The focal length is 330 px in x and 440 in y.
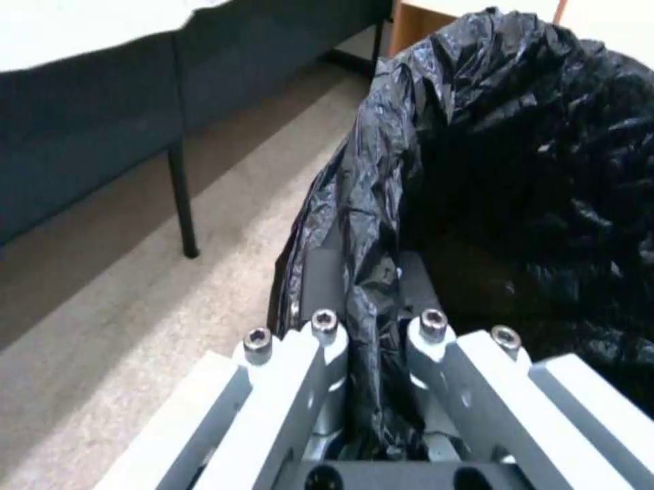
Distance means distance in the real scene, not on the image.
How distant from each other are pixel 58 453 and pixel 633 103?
1.902 feet

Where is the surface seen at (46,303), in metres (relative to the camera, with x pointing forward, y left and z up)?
(0.531, 0.450, -0.072)

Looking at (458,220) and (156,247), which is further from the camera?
(156,247)

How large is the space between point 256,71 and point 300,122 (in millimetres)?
428

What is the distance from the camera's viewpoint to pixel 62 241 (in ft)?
2.040

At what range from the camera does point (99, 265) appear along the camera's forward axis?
1.955ft

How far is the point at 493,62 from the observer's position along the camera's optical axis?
14.4cm

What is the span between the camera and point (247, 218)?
2.386 feet

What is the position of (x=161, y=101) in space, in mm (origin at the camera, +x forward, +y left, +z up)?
(450, 224, 146)

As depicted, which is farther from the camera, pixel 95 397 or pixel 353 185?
pixel 95 397

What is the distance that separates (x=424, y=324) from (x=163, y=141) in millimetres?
482

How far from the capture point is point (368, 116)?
0.128m

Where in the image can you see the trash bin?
(518,156)

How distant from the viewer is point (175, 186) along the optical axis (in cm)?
56.5

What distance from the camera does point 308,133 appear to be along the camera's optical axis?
3.295 ft

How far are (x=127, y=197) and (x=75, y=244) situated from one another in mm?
139

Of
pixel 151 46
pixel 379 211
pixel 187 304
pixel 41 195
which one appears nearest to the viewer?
pixel 379 211

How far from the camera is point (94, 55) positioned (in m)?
0.352
